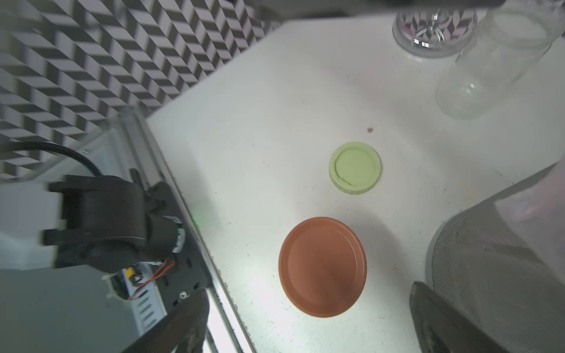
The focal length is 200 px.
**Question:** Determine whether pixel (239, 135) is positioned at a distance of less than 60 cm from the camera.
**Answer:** Yes.

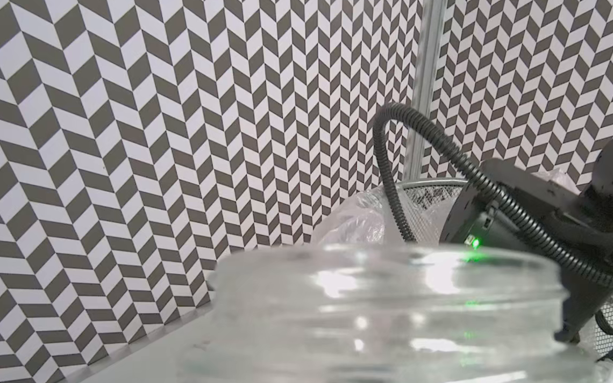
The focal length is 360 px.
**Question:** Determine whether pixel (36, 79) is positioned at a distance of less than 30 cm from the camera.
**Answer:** No.

